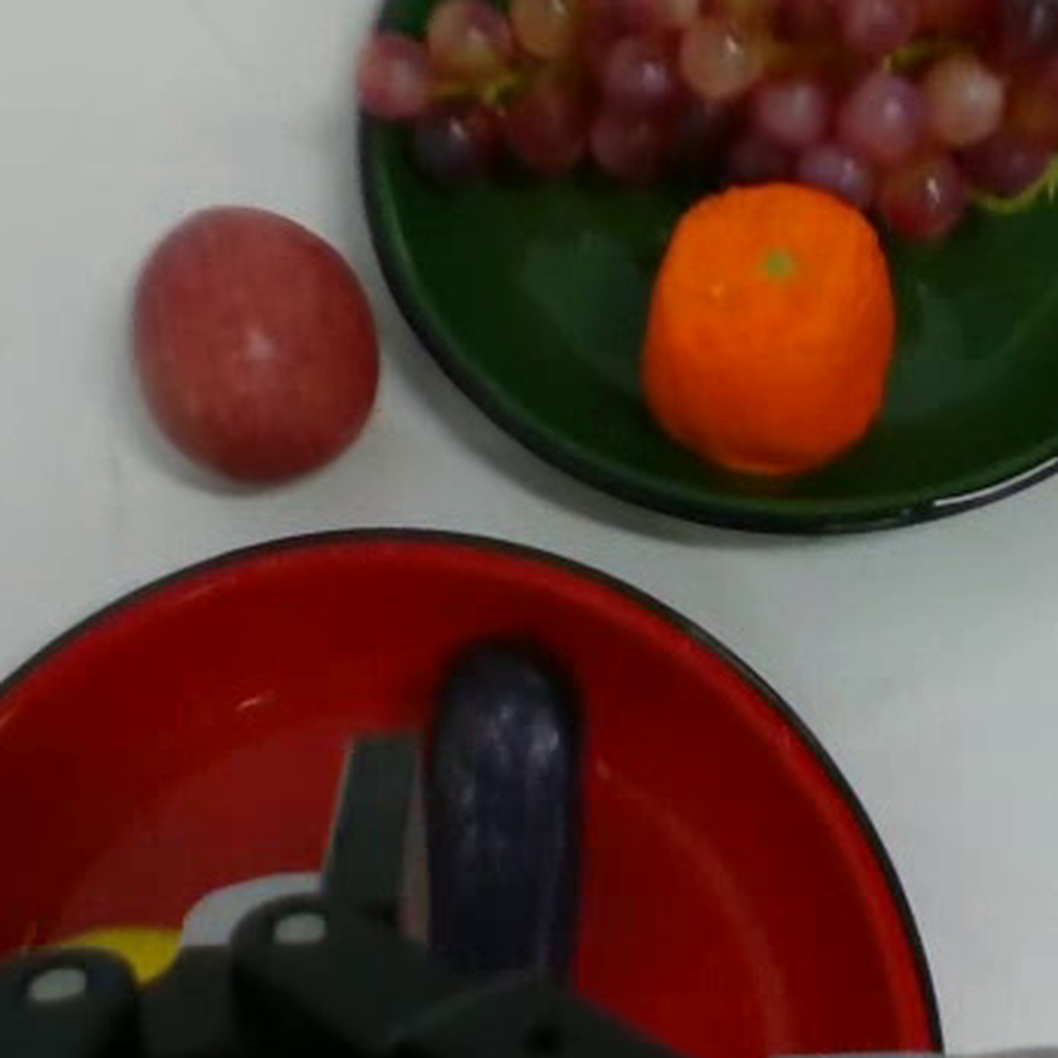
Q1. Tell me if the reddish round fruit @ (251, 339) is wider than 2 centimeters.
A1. Yes

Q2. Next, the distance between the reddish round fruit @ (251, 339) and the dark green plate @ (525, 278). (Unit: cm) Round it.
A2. 8 centimeters

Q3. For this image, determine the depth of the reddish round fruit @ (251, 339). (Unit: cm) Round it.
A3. 42 centimeters

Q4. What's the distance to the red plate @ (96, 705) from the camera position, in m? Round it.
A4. 0.43 meters

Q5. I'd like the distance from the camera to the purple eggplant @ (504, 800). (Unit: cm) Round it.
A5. 39 centimeters

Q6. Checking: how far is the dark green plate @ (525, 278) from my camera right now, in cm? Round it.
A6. 47 centimeters

